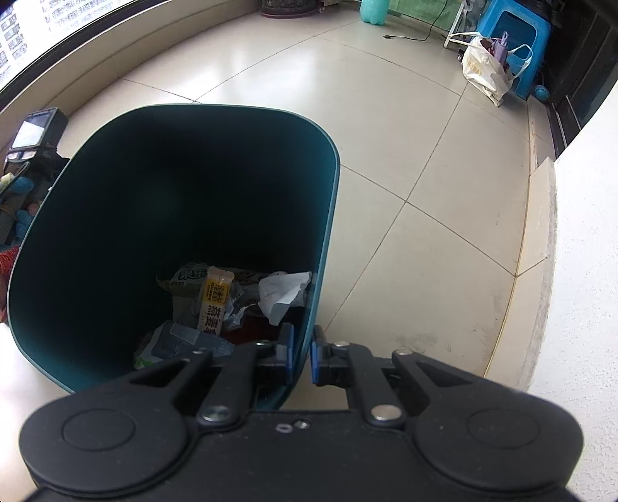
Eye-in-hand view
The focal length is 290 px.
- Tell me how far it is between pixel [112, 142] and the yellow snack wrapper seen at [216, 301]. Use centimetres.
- ~19.2 cm
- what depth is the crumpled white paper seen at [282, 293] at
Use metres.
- It's 0.260 m away.
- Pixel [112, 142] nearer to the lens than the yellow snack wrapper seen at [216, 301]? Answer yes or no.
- Yes
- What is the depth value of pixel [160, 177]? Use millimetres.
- 237 mm, roughly.
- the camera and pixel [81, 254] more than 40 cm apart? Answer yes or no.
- No
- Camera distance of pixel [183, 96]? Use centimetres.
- Looks like 65.2 cm.
